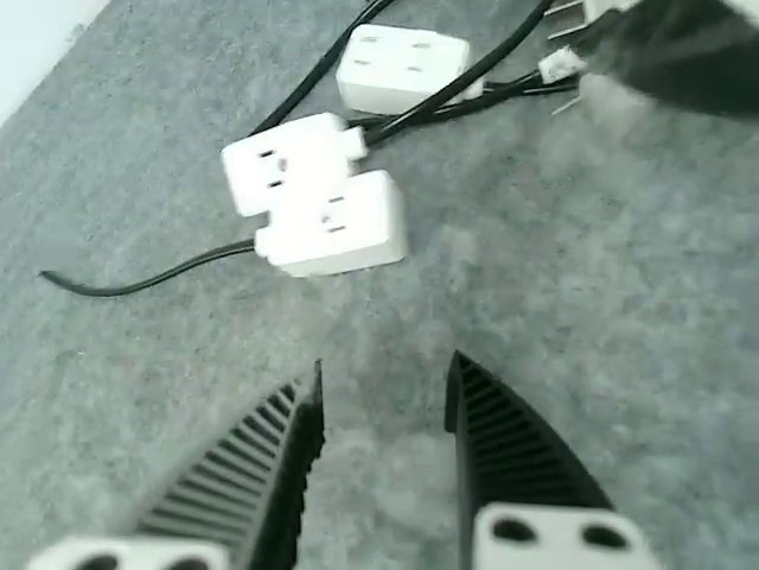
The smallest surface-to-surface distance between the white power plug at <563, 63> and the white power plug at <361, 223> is 3 inches.
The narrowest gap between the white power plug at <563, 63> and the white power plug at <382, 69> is 1 inch.
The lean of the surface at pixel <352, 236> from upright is 84°.
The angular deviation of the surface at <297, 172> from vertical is 72°.
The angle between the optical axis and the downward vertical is 30°.
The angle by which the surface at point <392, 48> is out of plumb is 80°.
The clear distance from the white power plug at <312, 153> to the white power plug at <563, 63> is 3 inches.
